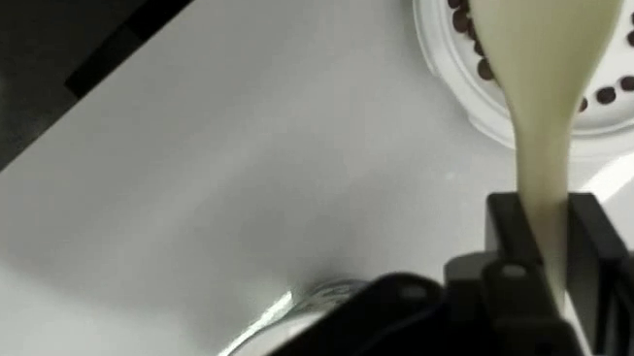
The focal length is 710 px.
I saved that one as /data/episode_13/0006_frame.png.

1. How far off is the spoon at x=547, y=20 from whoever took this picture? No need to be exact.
Its depth is about 17 cm.
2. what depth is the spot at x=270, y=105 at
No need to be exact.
Roughly 34 cm.
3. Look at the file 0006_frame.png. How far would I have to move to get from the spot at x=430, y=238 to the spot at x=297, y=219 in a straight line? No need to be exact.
They're about 6 cm apart.
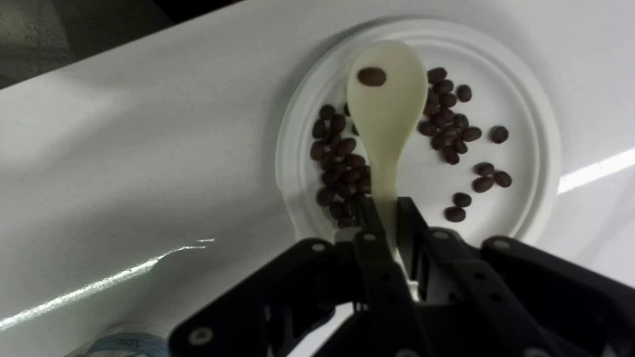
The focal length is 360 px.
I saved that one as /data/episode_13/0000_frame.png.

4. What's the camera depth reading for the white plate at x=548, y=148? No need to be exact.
20 cm, roughly.
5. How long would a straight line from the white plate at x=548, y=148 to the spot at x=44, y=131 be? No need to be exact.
About 27 cm, straight-line.
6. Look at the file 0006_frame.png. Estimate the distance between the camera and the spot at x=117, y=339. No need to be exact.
About 36 cm.
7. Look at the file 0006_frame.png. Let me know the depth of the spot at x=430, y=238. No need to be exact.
The spot at x=430, y=238 sits about 34 cm away.
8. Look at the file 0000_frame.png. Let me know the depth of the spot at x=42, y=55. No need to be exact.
It's 106 cm away.
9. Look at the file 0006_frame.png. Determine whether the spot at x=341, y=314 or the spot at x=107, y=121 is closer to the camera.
Looks like the spot at x=341, y=314.
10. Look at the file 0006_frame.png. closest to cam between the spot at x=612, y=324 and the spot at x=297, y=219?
The spot at x=612, y=324, it seems.
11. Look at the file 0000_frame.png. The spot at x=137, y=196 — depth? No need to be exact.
About 20 cm from the camera.
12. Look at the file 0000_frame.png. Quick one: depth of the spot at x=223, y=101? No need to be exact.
It's 19 cm away.
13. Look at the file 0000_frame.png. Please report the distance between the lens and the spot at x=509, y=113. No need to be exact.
Maybe 20 cm.
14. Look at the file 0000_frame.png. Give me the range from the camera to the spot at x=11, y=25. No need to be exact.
Roughly 105 cm.
